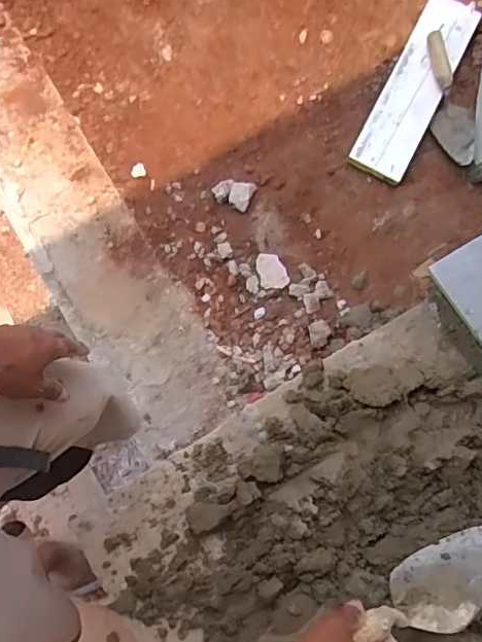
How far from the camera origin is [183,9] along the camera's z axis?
55.54 inches

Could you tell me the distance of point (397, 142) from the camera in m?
1.305

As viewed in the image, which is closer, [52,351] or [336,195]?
[52,351]

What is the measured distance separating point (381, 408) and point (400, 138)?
2.552ft

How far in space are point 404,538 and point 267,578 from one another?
0.598 feet

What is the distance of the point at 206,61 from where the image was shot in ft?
4.530

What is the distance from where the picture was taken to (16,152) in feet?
4.184

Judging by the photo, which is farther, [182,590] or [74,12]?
[74,12]

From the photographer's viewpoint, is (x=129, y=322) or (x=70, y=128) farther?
(x=70, y=128)

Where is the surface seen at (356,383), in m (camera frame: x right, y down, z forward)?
(0.156, 0.085, 0.772)

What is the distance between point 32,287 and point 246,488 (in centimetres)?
106.8

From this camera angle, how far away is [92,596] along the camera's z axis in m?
1.166

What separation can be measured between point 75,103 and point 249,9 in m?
0.461

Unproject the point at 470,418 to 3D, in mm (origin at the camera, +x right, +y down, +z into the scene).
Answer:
(304, 130, 755)

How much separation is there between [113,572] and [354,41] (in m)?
1.267

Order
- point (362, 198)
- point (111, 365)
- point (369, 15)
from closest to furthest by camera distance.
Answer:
point (111, 365) → point (362, 198) → point (369, 15)

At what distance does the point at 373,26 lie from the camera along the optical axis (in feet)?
4.682

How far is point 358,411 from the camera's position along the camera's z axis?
74.6 centimetres

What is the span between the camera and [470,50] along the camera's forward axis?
4.602 ft

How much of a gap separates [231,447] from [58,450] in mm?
225

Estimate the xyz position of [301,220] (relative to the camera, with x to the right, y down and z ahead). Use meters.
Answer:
(0.130, -0.211, 1.278)

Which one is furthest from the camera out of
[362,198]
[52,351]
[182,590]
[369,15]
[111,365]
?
[369,15]

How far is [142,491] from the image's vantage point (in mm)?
736
